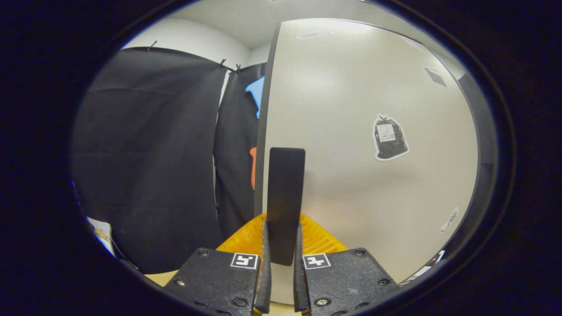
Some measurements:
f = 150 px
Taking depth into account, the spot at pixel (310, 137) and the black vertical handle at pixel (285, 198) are 9.1 cm apart.
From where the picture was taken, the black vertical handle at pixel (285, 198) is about 12.3 cm away.
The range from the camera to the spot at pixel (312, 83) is 17.8 cm.
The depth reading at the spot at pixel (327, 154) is 15.9 cm.
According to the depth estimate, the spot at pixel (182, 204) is 63.1 cm from the camera.
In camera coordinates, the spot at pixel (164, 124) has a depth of 57.4 cm.
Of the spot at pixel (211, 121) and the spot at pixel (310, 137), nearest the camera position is the spot at pixel (310, 137).
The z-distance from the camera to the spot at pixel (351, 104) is 15.1 cm.
